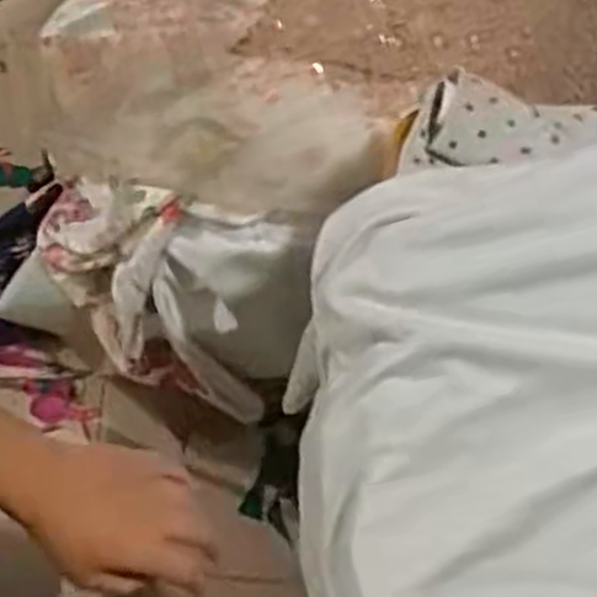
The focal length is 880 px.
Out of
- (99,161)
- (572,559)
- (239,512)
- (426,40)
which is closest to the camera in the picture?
(572,559)

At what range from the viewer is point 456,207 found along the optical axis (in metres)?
0.593

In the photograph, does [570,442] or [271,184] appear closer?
[570,442]

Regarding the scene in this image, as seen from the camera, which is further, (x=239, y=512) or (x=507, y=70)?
(x=239, y=512)

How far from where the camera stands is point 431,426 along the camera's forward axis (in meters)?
0.584

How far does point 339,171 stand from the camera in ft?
2.712

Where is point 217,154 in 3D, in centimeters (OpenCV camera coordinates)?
(-8.0, -14.3, 86.1)

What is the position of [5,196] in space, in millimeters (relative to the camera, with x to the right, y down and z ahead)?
(-472, -162, 1373)

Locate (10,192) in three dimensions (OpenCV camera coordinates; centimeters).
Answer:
(-46.5, -16.9, 137.6)

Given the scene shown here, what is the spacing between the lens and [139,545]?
1.743 feet

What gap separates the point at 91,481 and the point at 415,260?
9.70 inches

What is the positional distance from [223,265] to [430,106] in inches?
12.61

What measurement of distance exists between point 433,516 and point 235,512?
29.35 inches

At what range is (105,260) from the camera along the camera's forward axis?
0.998 metres

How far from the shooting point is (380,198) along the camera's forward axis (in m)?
0.609

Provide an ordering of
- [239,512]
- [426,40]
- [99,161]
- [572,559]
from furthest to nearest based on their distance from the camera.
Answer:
[239,512] → [99,161] → [426,40] → [572,559]

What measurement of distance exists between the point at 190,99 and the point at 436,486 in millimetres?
462

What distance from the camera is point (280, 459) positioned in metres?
1.298

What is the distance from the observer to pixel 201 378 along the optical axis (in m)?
1.034

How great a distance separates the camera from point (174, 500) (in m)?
0.569

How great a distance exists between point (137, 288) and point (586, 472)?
0.513m

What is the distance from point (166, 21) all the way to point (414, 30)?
0.241 metres

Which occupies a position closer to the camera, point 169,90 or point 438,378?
point 438,378
